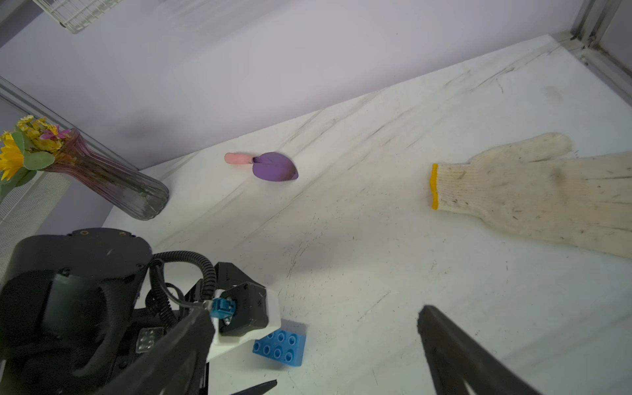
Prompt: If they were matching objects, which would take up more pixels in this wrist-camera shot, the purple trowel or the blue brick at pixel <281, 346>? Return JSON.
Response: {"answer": "the blue brick"}

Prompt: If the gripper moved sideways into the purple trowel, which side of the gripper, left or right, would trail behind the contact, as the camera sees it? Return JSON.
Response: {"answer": "right"}

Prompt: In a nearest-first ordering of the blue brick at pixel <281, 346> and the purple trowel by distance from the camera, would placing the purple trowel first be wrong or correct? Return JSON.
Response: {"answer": "wrong"}

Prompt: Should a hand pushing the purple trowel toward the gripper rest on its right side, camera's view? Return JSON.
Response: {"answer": "no"}

